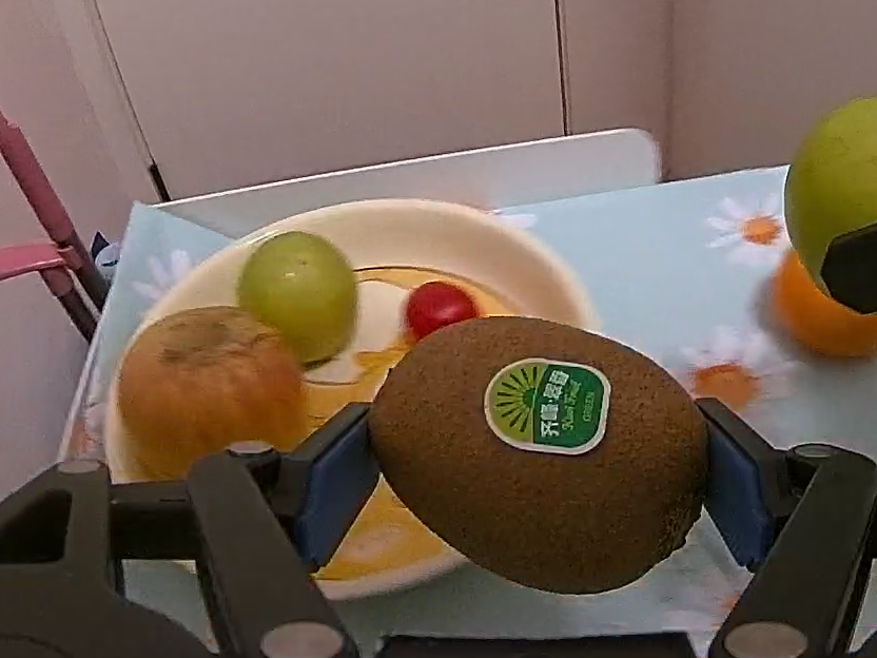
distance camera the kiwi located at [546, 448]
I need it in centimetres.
11.9
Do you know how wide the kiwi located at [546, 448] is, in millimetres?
58
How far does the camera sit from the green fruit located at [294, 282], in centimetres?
30.4
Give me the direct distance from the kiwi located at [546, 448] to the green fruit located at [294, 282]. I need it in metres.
0.209
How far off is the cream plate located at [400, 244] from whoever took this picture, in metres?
0.367
